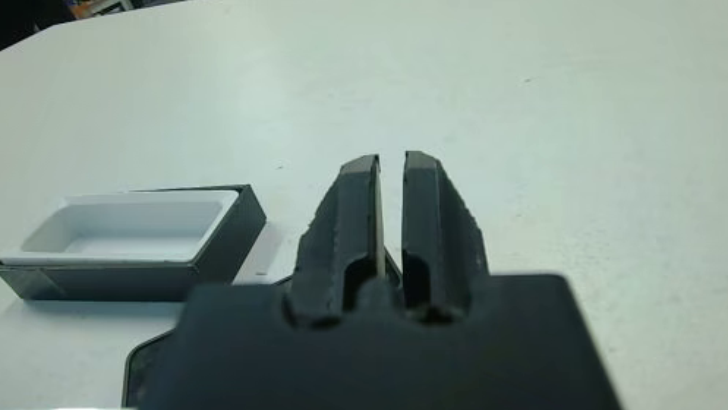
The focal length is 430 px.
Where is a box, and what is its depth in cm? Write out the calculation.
Location: (87, 261)
Edge pixels: (1, 255), (254, 240)
Apparent size = sqrt((254 - 1)^2 + (255 - 240)^2) = 253 px
Physical size: about 10.4 cm
Depth = focal length * physical size / apparent size = 430 * 10.4 / 253 = 17.7 cm
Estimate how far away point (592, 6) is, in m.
0.321
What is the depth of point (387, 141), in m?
0.230
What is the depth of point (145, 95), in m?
0.378
